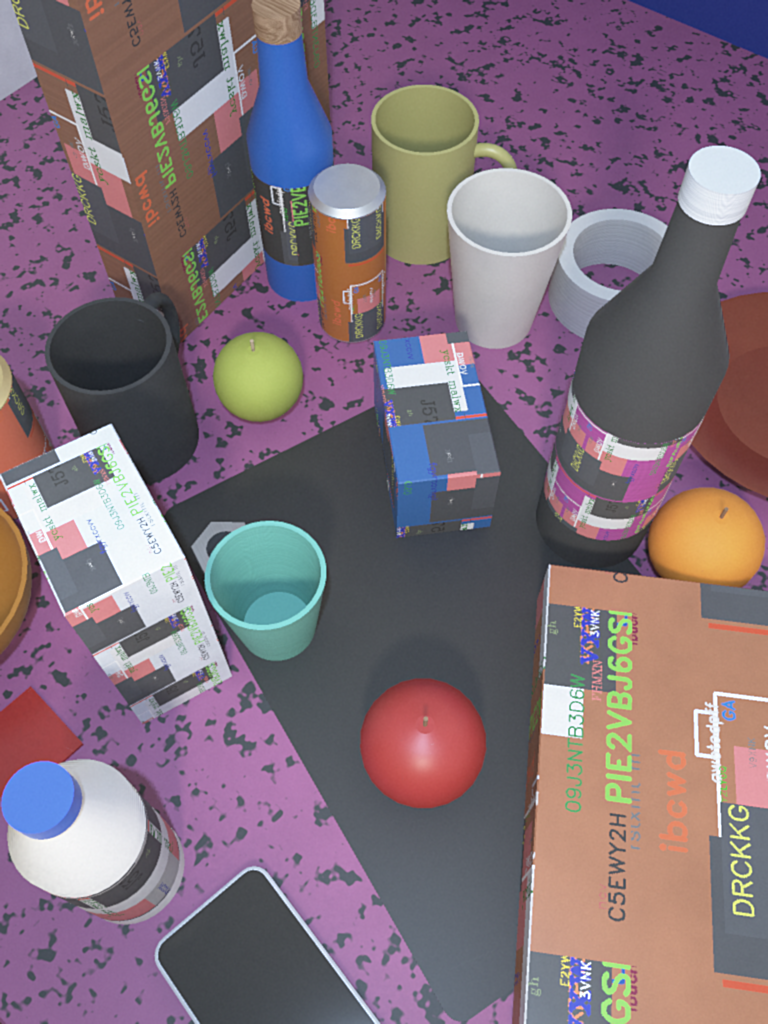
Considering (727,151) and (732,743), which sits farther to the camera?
(732,743)

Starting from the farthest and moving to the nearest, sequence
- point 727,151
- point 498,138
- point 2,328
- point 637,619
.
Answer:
point 498,138 > point 2,328 > point 637,619 > point 727,151

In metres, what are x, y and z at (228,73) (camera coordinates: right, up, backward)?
(-0.104, 0.293, -0.629)

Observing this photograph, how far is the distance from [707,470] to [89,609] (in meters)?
0.45

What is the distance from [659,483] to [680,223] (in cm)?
17.9

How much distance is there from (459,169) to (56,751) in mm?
499

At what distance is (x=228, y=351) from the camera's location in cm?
66.6

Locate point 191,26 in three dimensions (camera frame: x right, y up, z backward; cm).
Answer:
(-11.8, 29.8, -57.8)

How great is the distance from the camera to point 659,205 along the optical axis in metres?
0.82

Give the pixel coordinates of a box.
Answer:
(118, 572)

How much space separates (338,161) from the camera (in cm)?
84.8

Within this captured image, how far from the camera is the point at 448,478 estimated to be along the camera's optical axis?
0.59 m

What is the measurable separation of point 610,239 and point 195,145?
0.34 metres

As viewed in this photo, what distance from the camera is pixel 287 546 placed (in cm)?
58.5

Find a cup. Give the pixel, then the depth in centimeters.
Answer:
(268,587), 62.2 centimeters

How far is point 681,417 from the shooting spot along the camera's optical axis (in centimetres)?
49.4

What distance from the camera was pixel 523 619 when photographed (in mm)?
623

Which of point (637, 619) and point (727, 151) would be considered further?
point (637, 619)

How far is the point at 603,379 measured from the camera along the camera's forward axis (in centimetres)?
48.9
